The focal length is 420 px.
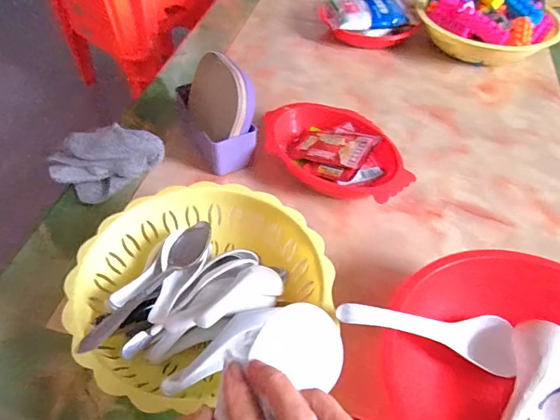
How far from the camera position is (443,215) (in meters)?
0.56

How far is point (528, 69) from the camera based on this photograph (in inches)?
31.34

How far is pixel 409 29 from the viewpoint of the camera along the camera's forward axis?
82.1 centimetres

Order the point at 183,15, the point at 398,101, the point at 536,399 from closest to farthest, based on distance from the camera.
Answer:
1. the point at 536,399
2. the point at 398,101
3. the point at 183,15

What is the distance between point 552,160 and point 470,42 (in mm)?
262

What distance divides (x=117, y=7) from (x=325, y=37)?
2.041 ft

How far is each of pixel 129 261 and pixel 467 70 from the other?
0.68 metres

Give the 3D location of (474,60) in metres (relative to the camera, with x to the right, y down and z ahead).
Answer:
(0.343, -0.264, 0.781)

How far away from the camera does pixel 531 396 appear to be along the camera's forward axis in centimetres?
37.5

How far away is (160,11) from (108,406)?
1133 mm

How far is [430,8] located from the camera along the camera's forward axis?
0.82 m

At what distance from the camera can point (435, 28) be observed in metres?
0.79

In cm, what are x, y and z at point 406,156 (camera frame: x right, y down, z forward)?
(18.3, -7.7, 62.9)

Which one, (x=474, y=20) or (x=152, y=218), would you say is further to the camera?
(x=474, y=20)

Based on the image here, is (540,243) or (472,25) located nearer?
(540,243)

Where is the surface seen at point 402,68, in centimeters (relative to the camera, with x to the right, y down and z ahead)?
(21.9, -25.3, 78.2)

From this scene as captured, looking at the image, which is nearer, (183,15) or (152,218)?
(152,218)

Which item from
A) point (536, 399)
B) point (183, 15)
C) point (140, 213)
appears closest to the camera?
point (536, 399)

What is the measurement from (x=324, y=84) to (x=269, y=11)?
292 mm

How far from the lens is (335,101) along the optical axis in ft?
2.38

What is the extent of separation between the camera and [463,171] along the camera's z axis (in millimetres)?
618

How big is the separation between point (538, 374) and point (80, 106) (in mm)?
1749

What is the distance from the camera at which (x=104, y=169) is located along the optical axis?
0.55 metres
